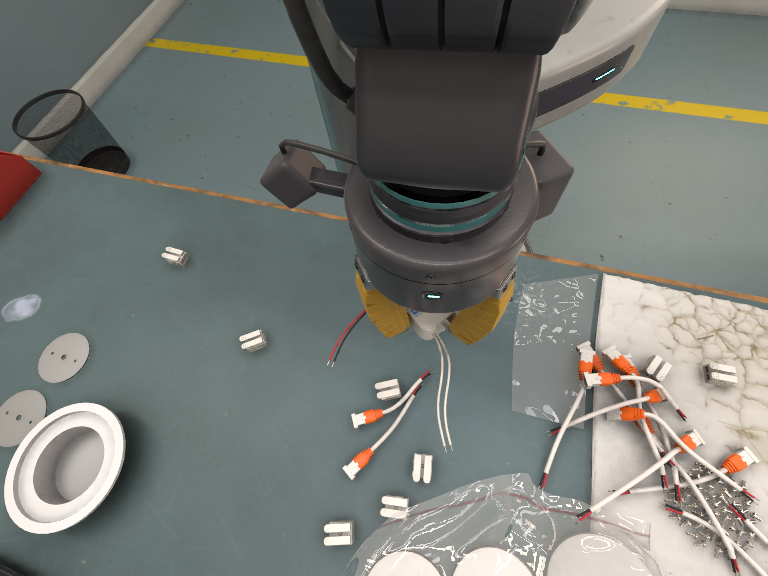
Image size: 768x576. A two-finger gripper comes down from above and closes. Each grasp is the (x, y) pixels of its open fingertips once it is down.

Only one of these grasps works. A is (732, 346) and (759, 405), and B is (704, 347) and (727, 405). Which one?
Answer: B

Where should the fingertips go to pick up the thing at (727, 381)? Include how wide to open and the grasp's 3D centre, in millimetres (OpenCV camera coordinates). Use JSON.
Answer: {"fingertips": [[713, 356], [718, 396]], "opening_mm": 39, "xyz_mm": [315, 84, 358]}

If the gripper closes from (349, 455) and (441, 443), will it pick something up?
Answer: No

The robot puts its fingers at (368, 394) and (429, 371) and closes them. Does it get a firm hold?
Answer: Yes

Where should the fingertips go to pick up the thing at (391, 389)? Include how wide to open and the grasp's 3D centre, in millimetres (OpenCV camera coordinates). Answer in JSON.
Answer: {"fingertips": [[378, 375], [403, 441]], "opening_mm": 67, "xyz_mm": [6, 118, 375]}

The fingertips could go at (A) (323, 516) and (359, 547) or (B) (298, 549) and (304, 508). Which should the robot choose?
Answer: A

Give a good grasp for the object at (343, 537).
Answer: [[339, 558], [340, 506]]

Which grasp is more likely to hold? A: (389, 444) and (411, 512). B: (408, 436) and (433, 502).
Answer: B

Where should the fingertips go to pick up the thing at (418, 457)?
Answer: [[401, 465], [444, 470]]

